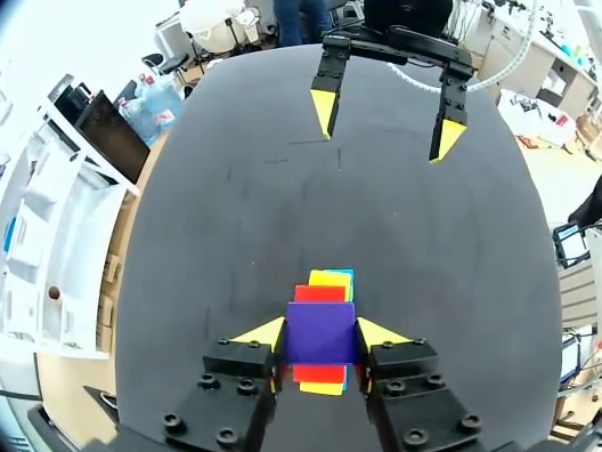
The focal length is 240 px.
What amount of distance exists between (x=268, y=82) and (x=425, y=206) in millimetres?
389

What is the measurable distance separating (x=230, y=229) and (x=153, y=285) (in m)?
0.15

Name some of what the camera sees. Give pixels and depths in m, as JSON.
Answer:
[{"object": "purple cube", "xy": [320, 333], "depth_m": 0.099}]

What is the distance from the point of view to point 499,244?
0.24 m

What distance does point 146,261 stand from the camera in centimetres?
31.2

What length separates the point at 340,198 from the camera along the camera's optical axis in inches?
11.82

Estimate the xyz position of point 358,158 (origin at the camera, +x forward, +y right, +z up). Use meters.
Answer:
(0.321, 0.080, 0.096)

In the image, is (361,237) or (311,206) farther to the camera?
(311,206)

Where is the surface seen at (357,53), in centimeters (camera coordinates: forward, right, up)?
(17.6, 4.9, 16.1)

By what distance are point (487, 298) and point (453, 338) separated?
6.8 cm

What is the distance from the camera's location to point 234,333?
0.828 ft

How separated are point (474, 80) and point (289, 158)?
0.48 meters

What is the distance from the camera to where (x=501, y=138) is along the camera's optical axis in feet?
0.98

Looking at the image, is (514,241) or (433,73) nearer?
(514,241)

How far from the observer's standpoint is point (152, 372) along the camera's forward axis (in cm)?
24.3

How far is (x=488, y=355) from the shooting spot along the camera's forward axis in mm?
187

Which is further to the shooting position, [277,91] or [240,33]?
[240,33]

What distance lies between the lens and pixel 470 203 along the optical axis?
267 mm
